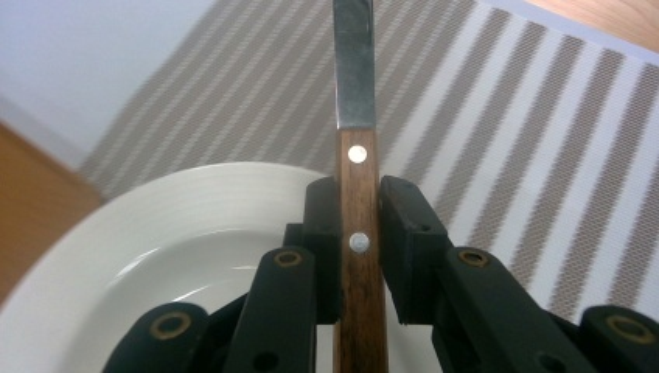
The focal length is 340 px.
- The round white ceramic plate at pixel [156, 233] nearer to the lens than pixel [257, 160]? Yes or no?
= Yes.
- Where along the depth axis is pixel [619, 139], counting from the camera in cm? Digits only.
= 18.2
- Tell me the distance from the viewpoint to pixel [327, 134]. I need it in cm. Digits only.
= 19.1
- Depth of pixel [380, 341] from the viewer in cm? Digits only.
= 8.4
